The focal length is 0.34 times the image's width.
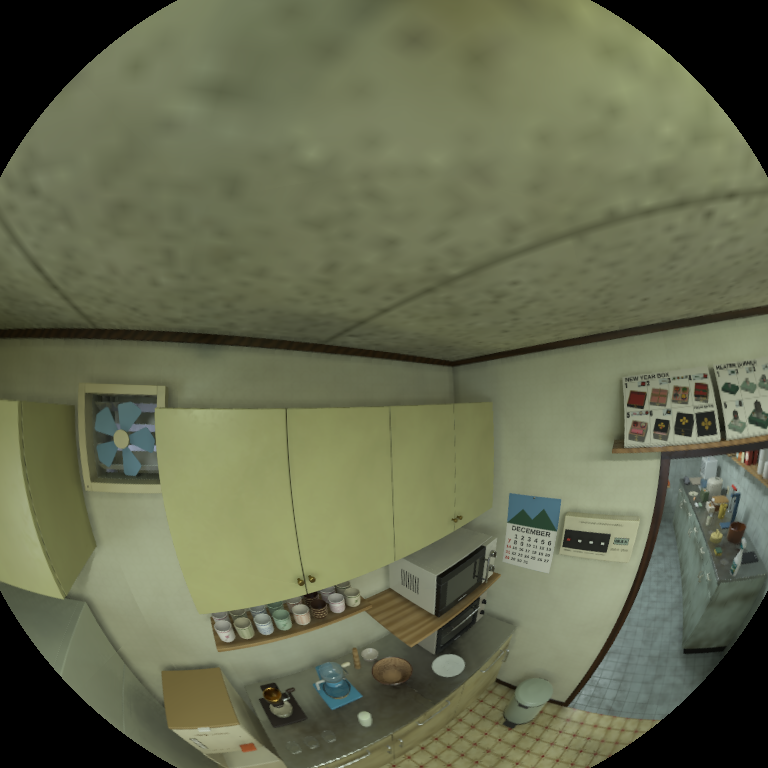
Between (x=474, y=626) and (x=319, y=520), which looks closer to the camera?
(x=319, y=520)

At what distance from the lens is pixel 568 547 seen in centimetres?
85.1

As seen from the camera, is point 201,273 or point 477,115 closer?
point 477,115

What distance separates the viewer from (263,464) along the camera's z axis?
0.593m

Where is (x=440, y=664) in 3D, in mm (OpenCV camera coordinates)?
(292, 1448, 774)

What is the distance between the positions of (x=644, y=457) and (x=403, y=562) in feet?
3.908

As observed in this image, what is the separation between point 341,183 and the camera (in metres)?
0.251

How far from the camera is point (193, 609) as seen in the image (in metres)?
0.552

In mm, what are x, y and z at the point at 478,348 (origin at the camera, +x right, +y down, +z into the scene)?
(459, -172, 1213)

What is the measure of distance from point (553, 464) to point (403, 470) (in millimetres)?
773

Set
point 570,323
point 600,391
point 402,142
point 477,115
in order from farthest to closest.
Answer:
point 600,391 > point 570,323 > point 402,142 > point 477,115

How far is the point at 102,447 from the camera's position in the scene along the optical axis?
46.8cm

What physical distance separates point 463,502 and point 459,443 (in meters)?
0.283

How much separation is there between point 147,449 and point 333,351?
2.646 feet

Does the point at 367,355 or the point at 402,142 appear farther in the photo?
the point at 367,355

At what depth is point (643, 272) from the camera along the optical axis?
0.354 metres

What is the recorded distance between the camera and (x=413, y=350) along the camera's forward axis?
123.2 cm

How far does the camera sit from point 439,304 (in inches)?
26.27

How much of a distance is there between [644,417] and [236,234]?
1279 millimetres

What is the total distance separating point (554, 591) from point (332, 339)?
1.699 metres

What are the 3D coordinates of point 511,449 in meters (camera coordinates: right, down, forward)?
(0.667, 0.343, 1.237)

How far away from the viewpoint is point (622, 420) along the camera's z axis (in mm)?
790

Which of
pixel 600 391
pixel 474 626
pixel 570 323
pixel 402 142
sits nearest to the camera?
pixel 402 142
